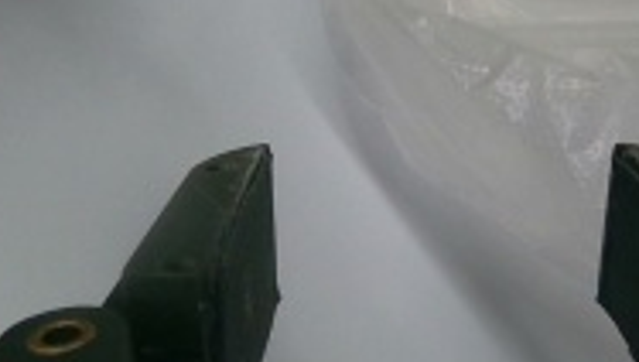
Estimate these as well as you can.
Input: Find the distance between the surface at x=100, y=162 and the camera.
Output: Roughly 0.200 m.
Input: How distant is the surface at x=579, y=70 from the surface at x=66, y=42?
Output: Roughly 0.147 m.
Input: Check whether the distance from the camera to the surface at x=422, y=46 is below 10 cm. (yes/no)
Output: No.
